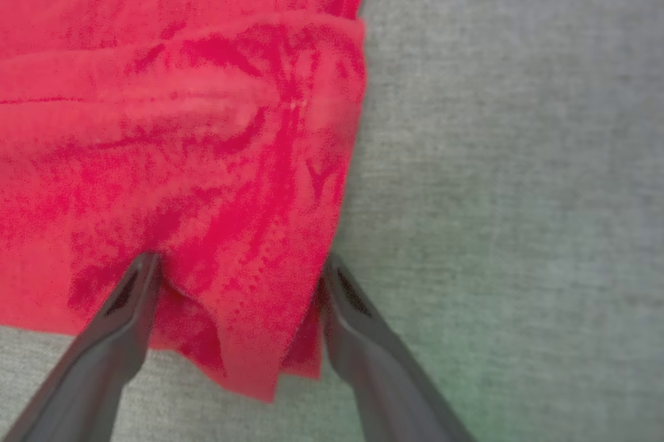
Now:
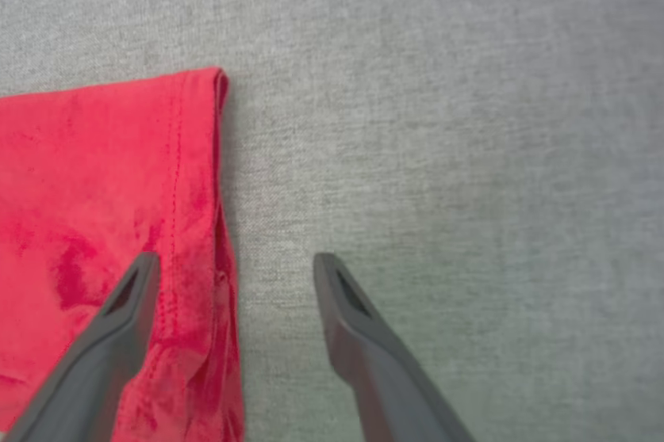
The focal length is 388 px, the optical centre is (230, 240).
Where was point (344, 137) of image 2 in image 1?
[529, 299]
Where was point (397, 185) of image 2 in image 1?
[589, 380]
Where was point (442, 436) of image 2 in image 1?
on the gripper
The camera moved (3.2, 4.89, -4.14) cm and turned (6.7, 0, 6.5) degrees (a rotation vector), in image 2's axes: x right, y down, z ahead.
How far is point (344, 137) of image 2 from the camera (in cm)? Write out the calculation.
Same point in image 1: (529, 299)
Lens distortion: too large to triangulate
Estimated depth ~ 12.5 cm
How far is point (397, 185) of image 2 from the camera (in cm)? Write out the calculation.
Same point in image 1: (589, 380)
Lens distortion: too large to triangulate
Estimated depth ~ 12.1 cm
